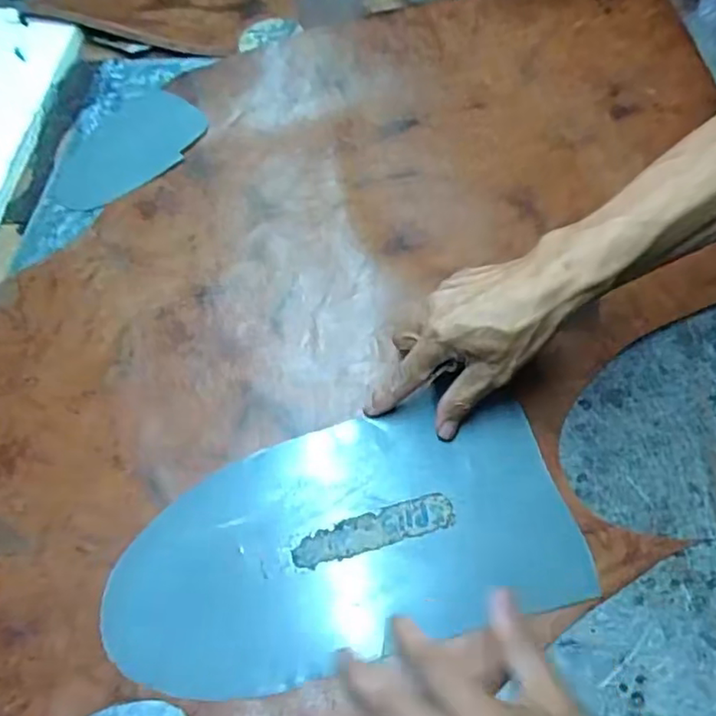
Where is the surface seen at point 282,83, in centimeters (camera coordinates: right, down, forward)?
(-7.9, -28.6, 61.8)

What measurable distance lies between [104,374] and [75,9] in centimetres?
49.8

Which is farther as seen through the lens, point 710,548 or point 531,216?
point 531,216

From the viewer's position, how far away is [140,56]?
67.7 centimetres

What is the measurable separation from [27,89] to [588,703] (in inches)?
30.32

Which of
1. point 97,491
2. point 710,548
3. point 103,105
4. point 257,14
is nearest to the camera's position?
point 710,548

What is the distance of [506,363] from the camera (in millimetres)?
384

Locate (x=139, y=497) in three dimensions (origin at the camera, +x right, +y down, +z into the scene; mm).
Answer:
(-155, 99, 420)

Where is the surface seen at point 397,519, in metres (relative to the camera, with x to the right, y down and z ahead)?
(0.027, 0.109, 0.401)

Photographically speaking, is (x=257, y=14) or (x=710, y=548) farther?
(x=257, y=14)

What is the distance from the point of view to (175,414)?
45.1 cm

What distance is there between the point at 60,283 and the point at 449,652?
1.408ft

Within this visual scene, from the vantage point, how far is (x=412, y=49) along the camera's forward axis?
62.6 centimetres

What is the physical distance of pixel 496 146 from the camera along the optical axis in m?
0.564

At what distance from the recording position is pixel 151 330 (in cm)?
48.9

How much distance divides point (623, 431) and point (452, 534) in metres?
0.146

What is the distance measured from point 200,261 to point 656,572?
42.2 cm

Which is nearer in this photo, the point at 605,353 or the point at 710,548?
the point at 710,548

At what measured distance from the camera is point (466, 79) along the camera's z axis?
0.608 metres

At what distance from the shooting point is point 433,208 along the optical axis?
1.767 feet

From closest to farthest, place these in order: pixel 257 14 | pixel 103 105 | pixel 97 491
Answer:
pixel 97 491 < pixel 103 105 < pixel 257 14

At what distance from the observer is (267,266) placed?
1.682ft

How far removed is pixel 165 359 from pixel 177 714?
0.809 feet
